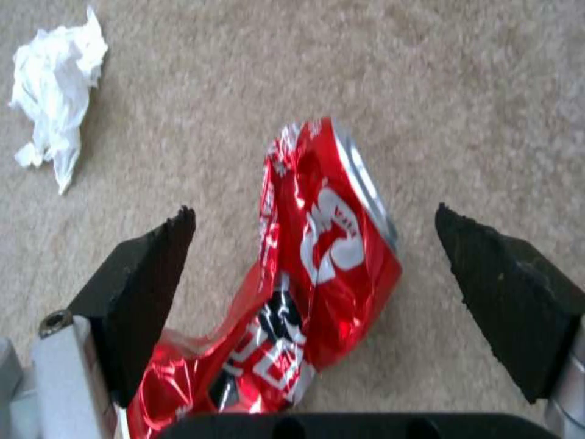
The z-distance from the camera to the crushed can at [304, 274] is 11.1cm.
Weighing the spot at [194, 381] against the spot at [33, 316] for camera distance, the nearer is the spot at [194, 381].
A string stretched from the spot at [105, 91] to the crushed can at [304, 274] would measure 21.0cm.
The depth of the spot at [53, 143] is 21.0cm.
